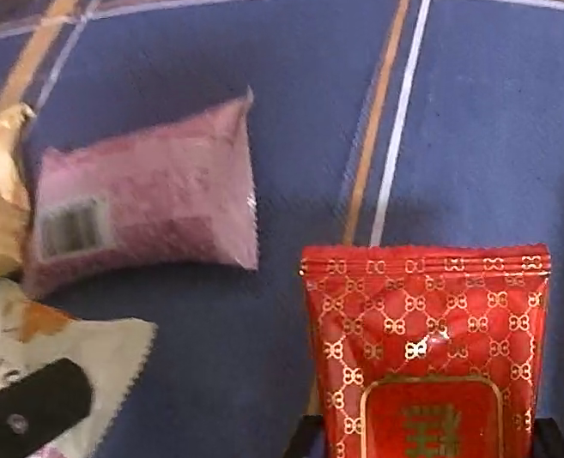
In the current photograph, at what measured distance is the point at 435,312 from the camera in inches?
4.36

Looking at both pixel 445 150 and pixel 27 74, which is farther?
pixel 27 74

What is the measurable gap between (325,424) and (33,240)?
0.480ft

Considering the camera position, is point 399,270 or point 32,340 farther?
point 32,340

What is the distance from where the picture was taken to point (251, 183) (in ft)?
0.615

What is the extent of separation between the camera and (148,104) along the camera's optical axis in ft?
0.798

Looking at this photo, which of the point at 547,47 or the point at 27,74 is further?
the point at 27,74

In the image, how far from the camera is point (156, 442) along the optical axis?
0.589 feet

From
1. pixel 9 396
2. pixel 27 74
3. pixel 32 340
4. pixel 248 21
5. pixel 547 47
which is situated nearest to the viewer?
pixel 9 396

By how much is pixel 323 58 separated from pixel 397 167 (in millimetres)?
66

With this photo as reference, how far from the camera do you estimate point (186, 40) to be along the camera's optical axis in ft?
0.833

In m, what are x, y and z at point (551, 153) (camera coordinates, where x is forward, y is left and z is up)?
(0.175, -0.097, 0.030)

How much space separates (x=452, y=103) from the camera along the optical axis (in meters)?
0.195

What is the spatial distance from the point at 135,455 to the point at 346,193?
0.126 meters

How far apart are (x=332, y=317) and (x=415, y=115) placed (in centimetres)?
11.0

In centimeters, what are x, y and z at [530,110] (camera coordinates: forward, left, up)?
(18.4, -9.3, 4.8)

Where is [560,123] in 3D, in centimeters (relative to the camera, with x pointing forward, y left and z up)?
(17.9, -10.3, 4.3)

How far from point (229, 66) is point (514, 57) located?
12.6 cm

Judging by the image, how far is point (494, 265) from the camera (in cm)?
11.0

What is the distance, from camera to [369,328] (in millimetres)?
114

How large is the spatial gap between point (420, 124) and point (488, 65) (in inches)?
1.61

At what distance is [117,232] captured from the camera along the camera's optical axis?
0.182 m

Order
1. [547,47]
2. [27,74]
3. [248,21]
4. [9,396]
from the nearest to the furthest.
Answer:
[9,396], [547,47], [248,21], [27,74]
